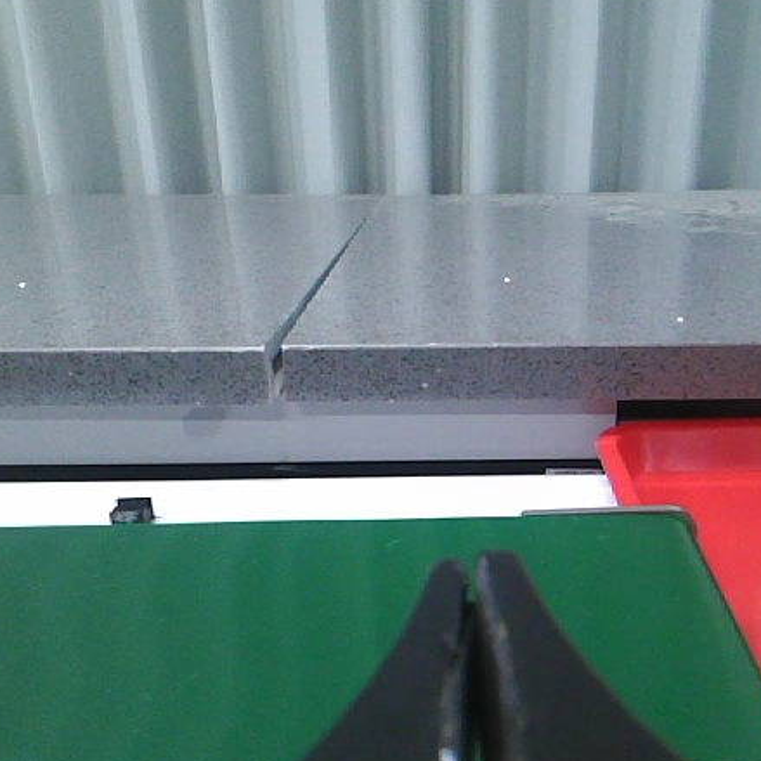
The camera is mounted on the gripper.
Centering the claw on the green conveyor belt means moving it 131 mm left and 120 mm down.
Only counting the approach direction, the green conveyor belt is forward of the fingertip plane by 150 mm.
